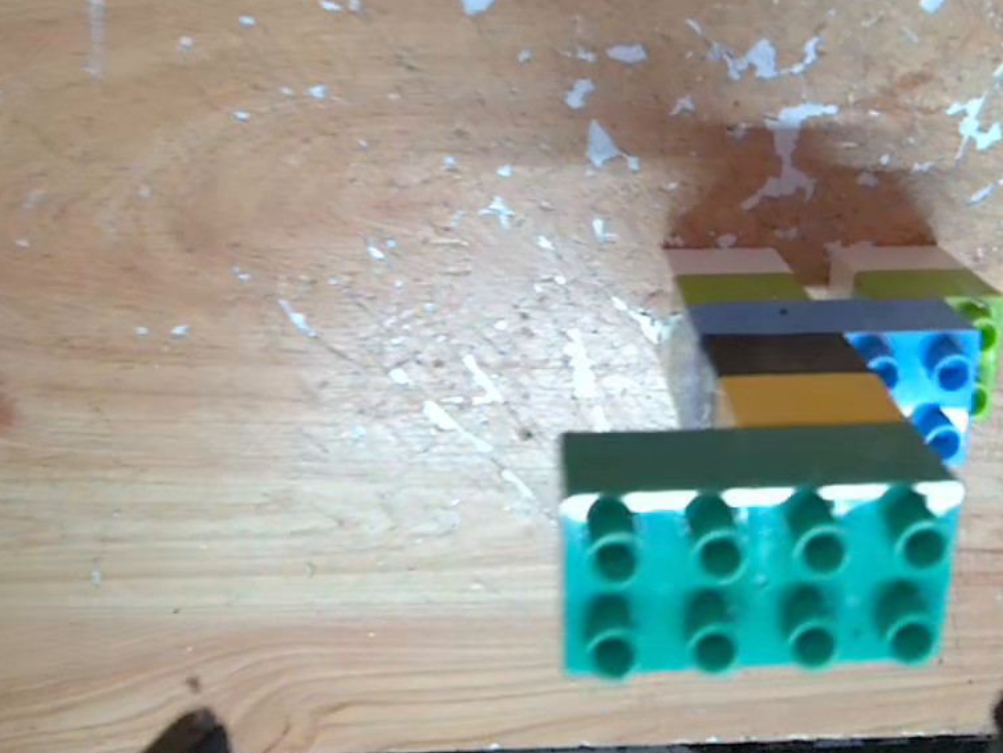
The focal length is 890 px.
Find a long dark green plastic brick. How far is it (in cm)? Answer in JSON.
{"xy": [795, 575], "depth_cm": 14.1}
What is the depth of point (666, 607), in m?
0.142
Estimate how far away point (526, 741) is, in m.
0.291
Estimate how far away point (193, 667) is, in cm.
27.4
